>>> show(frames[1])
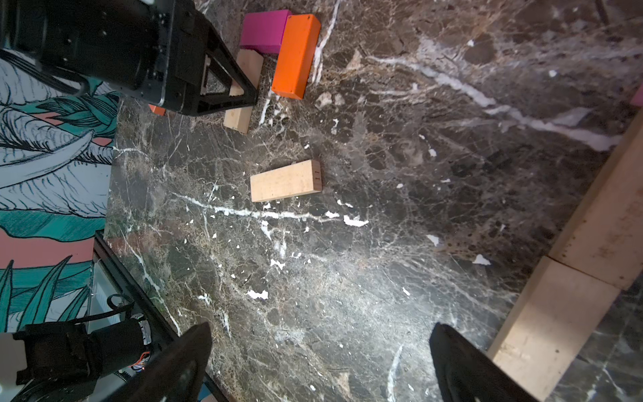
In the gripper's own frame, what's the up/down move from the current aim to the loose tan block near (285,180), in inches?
0.6 in up

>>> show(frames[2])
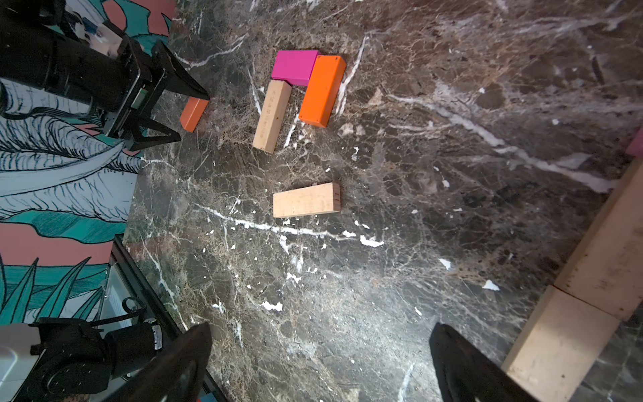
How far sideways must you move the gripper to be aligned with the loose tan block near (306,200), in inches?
0.5 in left

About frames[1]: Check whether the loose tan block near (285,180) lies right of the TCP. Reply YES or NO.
NO

